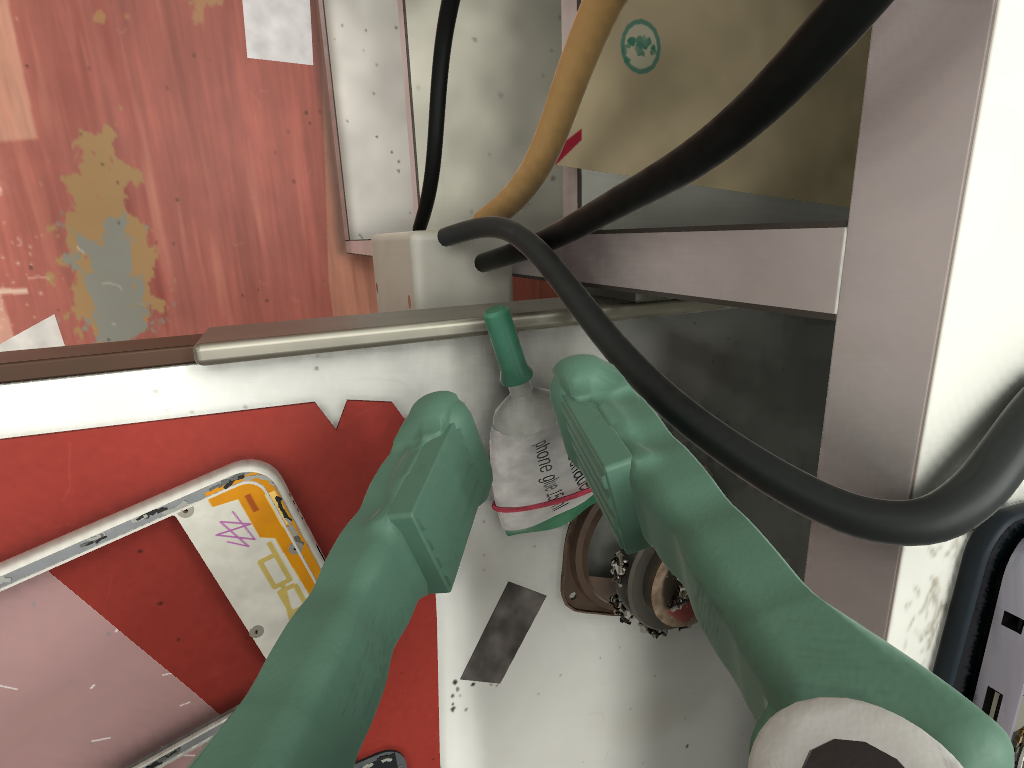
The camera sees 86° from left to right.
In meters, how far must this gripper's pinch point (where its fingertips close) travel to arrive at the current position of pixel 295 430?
0.068

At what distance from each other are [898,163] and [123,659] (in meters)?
0.216

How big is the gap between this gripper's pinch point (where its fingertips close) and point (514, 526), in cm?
6.5

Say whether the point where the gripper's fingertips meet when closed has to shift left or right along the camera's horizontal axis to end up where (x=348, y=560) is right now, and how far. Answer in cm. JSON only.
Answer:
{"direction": "left", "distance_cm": 3.0}

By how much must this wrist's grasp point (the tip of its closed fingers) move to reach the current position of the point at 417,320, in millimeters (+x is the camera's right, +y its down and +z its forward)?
(-30, -29, 27)

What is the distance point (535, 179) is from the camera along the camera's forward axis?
0.665 ft

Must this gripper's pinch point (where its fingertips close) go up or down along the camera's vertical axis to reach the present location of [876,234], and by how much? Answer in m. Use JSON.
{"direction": "up", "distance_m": 0.036}

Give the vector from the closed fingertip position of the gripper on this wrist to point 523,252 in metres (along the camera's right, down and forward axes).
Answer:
(0.002, -0.053, 0.042)

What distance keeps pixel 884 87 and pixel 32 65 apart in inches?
32.91

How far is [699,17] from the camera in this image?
0.842 ft

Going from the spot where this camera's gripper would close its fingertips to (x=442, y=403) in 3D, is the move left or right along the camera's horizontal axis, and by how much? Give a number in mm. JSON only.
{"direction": "left", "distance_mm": 18}

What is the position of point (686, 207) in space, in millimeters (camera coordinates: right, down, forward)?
(89, -91, 280)

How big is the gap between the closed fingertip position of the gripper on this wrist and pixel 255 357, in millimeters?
71

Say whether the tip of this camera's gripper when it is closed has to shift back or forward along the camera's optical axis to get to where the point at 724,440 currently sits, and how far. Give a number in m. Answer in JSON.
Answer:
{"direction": "back", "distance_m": 0.023}

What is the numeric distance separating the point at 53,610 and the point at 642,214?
0.266m

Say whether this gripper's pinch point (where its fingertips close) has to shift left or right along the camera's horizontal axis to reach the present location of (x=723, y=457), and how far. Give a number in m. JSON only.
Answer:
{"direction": "right", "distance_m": 0.042}

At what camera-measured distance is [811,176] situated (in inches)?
12.10

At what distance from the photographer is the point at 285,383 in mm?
154

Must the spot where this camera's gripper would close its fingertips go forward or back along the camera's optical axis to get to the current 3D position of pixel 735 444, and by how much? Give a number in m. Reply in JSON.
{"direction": "back", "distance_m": 0.025}

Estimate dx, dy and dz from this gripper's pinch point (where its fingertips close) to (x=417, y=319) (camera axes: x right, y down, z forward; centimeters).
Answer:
(-3.0, -3.0, 2.9)
